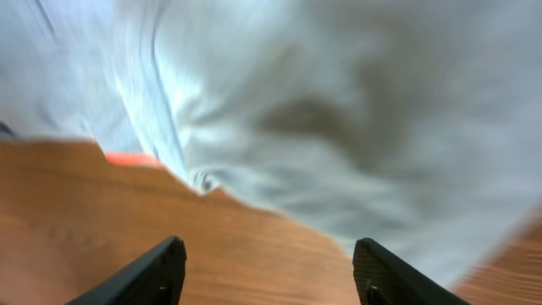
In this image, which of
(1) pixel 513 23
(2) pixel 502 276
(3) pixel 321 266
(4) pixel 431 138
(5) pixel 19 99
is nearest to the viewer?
(1) pixel 513 23

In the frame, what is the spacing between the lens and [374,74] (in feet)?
0.49

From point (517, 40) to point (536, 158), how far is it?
62mm

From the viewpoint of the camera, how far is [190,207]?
242 mm

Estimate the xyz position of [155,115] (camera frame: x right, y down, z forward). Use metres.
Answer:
(-0.087, -0.027, 0.210)

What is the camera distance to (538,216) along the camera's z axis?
152 mm

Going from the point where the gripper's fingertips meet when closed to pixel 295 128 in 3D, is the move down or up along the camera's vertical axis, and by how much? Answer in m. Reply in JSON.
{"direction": "up", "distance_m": 0.050}

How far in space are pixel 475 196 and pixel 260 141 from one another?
5.29 inches

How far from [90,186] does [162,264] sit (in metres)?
0.25

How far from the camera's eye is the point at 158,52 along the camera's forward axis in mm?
186

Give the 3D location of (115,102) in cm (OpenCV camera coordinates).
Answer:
(-12.2, -3.9, 21.8)

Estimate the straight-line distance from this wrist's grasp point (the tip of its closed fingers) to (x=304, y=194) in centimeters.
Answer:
10.5

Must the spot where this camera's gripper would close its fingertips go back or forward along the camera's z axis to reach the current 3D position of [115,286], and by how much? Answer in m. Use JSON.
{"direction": "back", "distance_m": 0.035}

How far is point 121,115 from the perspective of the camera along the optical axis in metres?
0.22

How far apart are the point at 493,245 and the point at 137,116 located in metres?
0.26

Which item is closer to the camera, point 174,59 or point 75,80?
point 174,59

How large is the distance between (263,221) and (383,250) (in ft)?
0.49

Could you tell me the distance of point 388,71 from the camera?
5.74 inches

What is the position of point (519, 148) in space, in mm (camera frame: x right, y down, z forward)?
(130, -1, 141)

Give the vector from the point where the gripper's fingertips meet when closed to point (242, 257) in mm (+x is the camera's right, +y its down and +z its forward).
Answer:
(-23, 62, 153)

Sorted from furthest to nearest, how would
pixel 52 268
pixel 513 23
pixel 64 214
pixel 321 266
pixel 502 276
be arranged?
pixel 52 268, pixel 64 214, pixel 321 266, pixel 502 276, pixel 513 23

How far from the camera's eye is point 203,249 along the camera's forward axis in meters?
0.26

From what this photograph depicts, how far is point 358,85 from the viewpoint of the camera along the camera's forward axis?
0.15m

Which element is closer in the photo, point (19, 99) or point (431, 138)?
point (431, 138)

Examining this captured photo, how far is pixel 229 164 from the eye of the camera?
0.679 feet

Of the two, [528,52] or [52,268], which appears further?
[52,268]

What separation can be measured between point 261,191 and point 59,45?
7.64 inches
